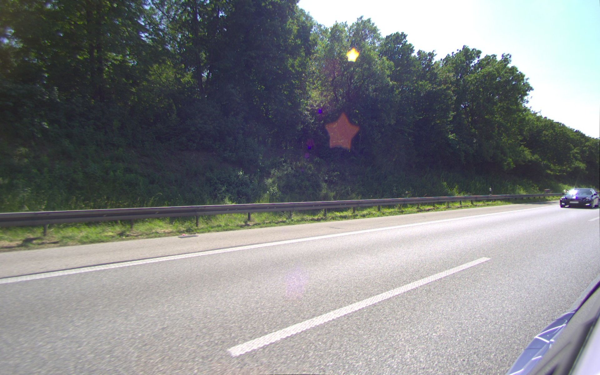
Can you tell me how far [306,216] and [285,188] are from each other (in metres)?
5.02

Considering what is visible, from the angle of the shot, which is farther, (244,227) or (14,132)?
(14,132)

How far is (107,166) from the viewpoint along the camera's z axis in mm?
13336

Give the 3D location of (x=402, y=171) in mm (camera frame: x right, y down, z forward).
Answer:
(9428, -1105, 27535)

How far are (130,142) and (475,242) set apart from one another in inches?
615

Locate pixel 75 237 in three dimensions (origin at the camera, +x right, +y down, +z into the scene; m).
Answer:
(-5.71, 1.34, 8.05)

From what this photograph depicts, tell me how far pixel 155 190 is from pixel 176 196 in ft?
3.38

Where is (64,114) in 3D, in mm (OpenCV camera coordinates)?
(-11017, -3198, 14761)

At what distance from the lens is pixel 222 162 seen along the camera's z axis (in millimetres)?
18104

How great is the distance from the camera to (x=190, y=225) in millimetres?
10239

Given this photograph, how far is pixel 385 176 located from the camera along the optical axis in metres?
25.2

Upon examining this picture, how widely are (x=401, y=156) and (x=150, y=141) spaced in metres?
21.9

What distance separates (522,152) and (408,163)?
1109 inches

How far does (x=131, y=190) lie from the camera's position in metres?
12.9

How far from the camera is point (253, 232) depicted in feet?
31.4

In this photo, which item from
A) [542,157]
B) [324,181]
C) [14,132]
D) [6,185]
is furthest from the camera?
[542,157]

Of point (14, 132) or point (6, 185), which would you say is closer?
point (6, 185)

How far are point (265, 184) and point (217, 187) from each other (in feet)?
10.6

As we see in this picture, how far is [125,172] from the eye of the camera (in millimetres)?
13917

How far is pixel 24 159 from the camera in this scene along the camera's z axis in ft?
39.5

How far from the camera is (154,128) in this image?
1690 centimetres

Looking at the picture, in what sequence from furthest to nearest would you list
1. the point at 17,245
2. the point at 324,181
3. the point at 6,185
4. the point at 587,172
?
the point at 587,172 > the point at 324,181 > the point at 6,185 > the point at 17,245

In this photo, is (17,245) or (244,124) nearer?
(17,245)
